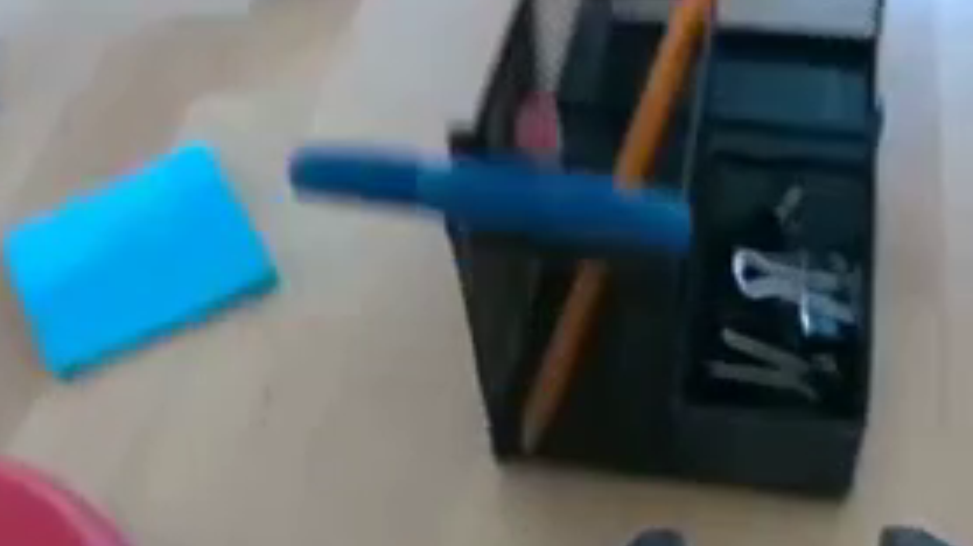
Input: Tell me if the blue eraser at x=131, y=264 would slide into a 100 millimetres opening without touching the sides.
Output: yep
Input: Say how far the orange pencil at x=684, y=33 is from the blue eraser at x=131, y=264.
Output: They're about 210 millimetres apart.
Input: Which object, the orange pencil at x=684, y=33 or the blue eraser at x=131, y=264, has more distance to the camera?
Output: It would be the blue eraser.
